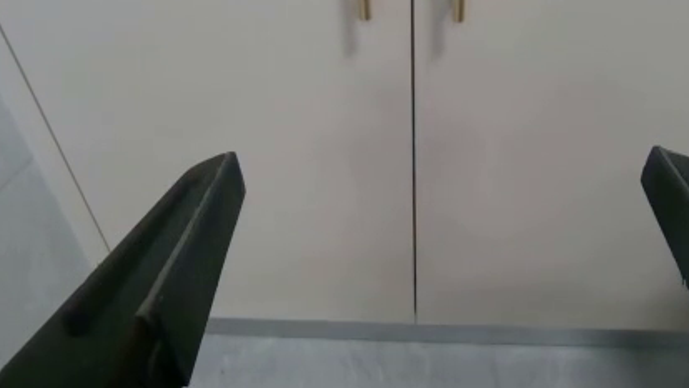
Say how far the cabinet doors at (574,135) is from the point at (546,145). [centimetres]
Measured in 3D, the distance from the cabinet doors at (574,135) to the point at (546,145) is 3.2 cm.
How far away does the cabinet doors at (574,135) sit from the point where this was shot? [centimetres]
The range from the camera to the cabinet doors at (574,135) is 56.1 cm.
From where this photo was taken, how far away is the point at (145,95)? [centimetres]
The distance between the lens and the point at (145,95) is 59.9 cm.
